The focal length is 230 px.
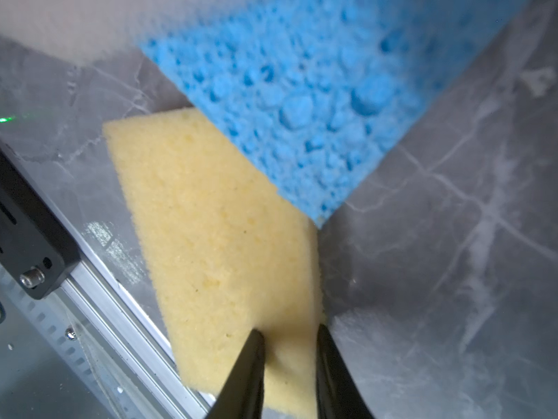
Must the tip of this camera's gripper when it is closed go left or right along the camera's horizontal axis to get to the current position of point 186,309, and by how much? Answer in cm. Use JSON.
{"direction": "left", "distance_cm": 4.1}

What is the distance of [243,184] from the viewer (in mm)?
72

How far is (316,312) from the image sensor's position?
83mm

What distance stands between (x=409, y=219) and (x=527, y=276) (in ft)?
0.126

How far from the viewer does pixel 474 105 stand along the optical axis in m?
0.060

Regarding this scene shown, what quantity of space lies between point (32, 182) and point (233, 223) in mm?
147

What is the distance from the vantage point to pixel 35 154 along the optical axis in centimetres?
13.2

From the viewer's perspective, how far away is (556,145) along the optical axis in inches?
2.26

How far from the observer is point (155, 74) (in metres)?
0.090

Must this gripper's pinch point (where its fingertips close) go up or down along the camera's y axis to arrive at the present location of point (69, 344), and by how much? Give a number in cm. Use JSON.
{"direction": "down", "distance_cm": 5.4}

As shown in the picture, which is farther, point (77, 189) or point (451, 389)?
point (77, 189)

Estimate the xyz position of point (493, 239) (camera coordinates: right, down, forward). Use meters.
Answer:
(0.066, 0.009, 0.070)

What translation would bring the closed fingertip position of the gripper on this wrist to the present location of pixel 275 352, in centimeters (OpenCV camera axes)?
(-0.5, 0.3, -0.5)

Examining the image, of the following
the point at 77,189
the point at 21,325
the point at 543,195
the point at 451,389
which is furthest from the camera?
the point at 21,325

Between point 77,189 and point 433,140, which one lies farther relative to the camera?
point 77,189

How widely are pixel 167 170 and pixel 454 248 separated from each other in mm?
97

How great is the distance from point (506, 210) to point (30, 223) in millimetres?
224

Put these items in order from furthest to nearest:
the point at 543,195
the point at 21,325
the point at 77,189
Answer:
the point at 21,325 → the point at 77,189 → the point at 543,195

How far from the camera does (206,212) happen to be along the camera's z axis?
0.079 m

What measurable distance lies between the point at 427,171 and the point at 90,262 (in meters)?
0.190

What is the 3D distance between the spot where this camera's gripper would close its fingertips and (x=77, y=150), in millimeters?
129

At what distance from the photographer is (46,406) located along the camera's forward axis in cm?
28.1

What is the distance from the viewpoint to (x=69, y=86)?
0.107m

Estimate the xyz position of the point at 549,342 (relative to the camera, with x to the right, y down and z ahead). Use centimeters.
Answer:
(8.9, 4.1, 7.5)

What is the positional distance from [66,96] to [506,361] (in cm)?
20.5

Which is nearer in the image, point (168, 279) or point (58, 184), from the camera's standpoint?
point (168, 279)

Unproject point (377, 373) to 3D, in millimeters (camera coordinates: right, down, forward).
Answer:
(44, 68, 104)
